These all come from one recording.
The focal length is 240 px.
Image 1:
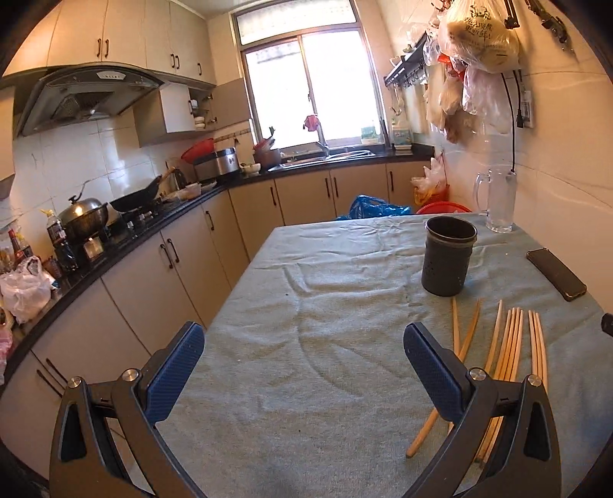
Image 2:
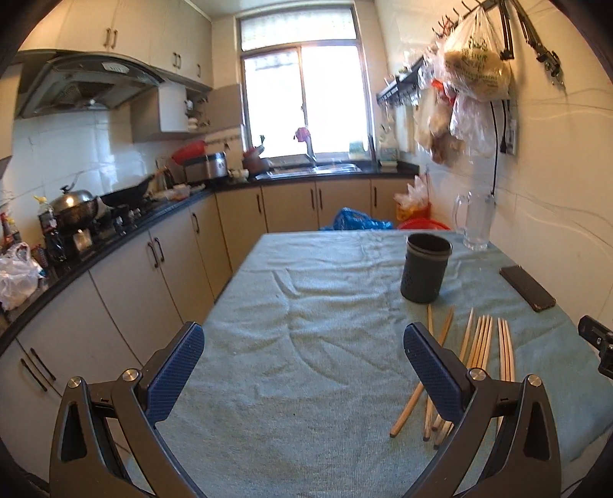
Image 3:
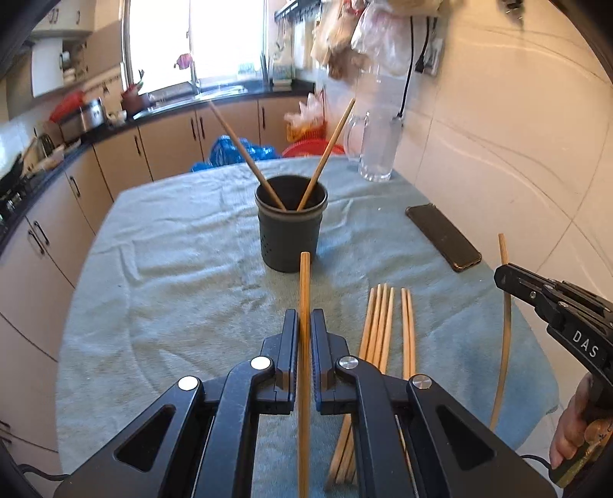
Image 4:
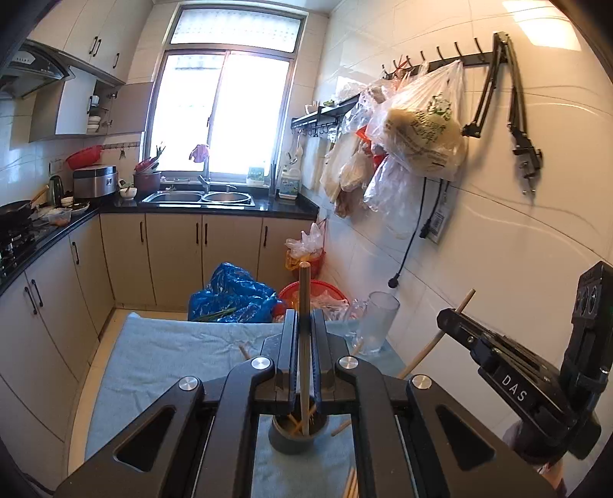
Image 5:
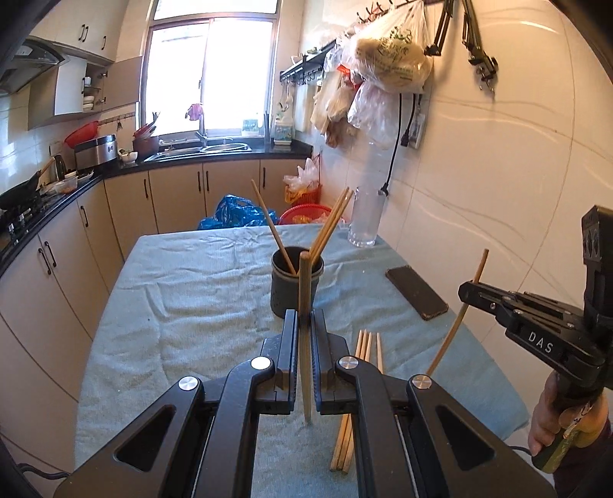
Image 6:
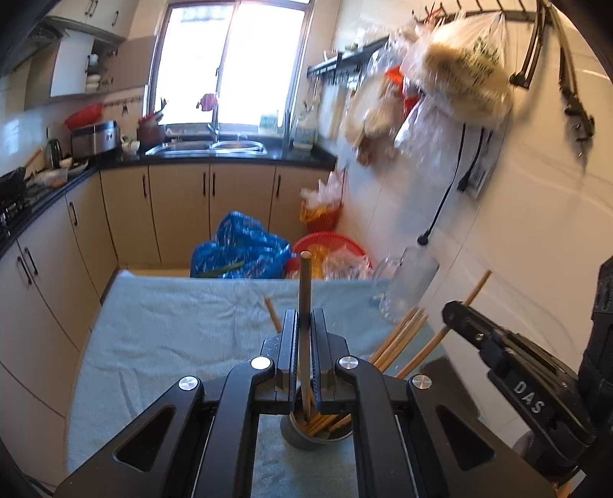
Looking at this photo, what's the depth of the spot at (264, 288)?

1.6 ft.

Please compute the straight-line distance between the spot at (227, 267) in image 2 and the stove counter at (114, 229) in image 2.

3.3 ft.

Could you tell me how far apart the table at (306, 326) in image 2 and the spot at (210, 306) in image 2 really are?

4.3 ft.

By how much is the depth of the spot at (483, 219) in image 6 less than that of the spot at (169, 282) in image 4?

3.0 ft.

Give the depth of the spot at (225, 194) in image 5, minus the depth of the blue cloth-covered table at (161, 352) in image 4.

3.3 ft.

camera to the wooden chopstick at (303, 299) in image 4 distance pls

0.4 ft.

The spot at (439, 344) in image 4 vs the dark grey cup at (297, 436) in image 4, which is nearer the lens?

The dark grey cup at (297, 436) in image 4.

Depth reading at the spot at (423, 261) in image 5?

2.2 ft.

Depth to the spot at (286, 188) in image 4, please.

5.8 ft.

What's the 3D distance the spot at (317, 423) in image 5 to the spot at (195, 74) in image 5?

7.4 ft.

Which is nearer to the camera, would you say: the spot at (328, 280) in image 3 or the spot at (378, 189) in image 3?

The spot at (328, 280) in image 3.

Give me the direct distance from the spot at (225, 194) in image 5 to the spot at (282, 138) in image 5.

2.3 ft.

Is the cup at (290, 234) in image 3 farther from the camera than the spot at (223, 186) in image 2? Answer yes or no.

No.

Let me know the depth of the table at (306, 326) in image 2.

1.1 ft.

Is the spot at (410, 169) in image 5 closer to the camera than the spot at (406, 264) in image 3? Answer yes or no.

No.

